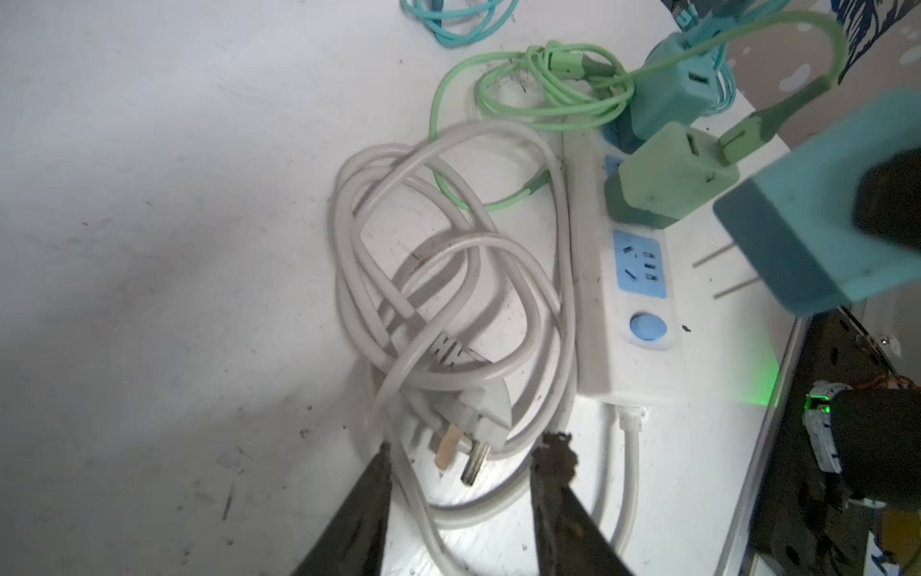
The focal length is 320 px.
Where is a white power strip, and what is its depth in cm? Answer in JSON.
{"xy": [631, 370], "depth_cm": 16.2}
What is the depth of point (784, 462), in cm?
20.0
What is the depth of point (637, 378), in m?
0.16
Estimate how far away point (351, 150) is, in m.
0.18
